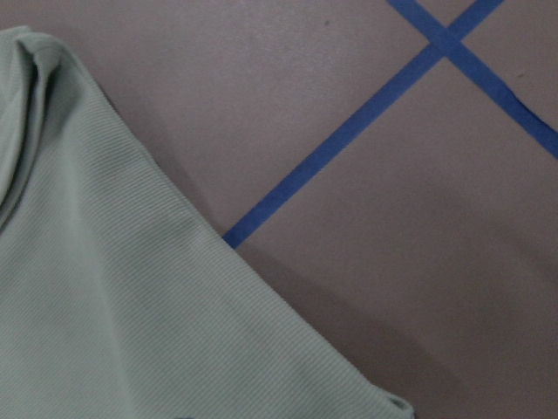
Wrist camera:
Am I right that pixel <452, 301> is closer to the camera than pixel <99, 160>, or not?
Yes.

Seen from the camera, which is farther off, pixel <235, 164> or pixel <314, 371>?
pixel <235, 164>

Distance of pixel <147, 298> from the lens? Use cm. Number only.
20.8

Depth reading at pixel <394, 257>? Use cm. Number only.
20.2

Check: pixel <98, 136> nearer than 10 cm to camera?
No.

Taking depth into account, what's the distance between pixel <452, 301> and pixel <314, 371>? Use cm. Number only.
7.4

